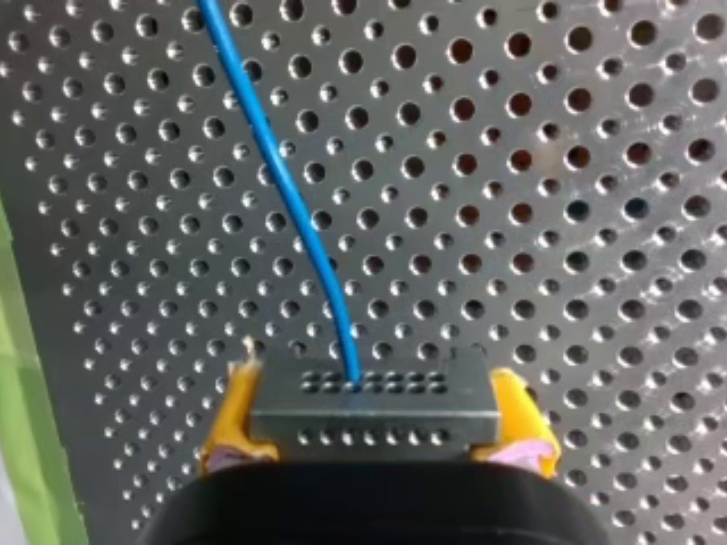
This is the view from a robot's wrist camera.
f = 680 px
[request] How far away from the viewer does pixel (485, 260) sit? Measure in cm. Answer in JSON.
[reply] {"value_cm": 27.1}
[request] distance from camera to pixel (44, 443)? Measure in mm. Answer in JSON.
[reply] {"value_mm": 370}
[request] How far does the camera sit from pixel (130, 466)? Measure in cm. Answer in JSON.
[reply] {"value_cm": 36.1}
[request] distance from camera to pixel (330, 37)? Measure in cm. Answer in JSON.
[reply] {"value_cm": 25.6}
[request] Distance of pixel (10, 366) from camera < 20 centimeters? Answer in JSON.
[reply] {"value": false}
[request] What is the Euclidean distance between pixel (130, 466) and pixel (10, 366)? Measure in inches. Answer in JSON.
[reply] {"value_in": 3.2}
